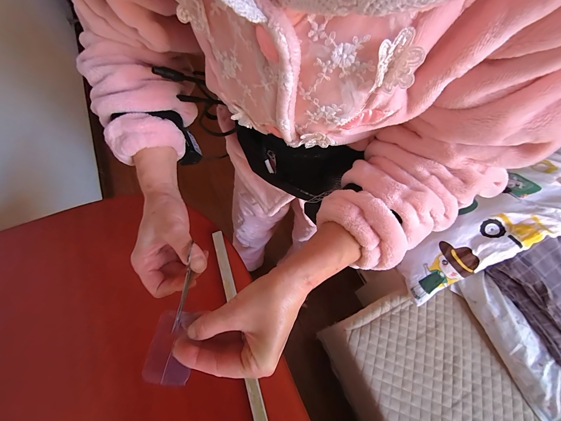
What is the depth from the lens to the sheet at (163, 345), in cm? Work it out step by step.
Edges: (174, 311), (162, 385)
Real span parallel to the image plane: about 6.6 cm
Span in the image = sqrt((174 - 162)^2 + (385 - 311)^2) = 75 px
Focal length: about 250 px
Depth = focal length * real span / span in the image = 250 * 6.6 / 75 = 22.0 cm
